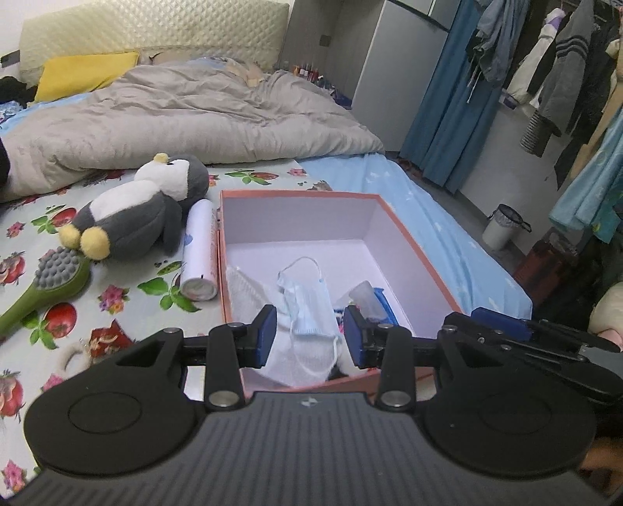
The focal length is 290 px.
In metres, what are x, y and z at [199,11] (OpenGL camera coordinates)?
(-0.683, 1.424, -1.256)

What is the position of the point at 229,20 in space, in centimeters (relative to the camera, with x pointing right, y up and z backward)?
(-51.4, 141.3, -139.0)

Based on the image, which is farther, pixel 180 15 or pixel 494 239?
pixel 494 239

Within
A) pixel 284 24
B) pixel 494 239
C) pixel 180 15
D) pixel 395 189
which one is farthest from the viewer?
pixel 494 239

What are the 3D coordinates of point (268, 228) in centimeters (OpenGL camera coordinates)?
(-7.8, 2.8, -53.7)

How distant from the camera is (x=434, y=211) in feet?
2.633

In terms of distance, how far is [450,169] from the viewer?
212.8 cm

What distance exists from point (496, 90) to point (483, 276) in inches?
69.26

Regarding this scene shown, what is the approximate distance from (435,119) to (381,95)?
56.8 centimetres

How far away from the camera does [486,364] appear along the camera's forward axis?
0.075 meters

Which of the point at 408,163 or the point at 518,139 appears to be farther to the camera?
the point at 408,163

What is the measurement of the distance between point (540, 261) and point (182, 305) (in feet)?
5.523

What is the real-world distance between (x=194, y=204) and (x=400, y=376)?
1.713ft

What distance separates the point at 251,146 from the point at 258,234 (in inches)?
11.86

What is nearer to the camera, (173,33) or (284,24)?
(173,33)

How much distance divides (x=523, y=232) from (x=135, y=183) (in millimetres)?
2325

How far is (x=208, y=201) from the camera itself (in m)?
0.533

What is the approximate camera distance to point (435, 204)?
840 millimetres

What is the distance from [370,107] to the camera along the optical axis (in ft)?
6.377

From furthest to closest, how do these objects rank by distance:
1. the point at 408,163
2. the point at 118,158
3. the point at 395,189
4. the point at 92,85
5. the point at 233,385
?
the point at 408,163 > the point at 92,85 > the point at 395,189 > the point at 118,158 > the point at 233,385

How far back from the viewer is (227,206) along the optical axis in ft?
1.562

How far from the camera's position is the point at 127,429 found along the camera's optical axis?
4.2 cm

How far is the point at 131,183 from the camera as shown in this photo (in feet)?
1.423
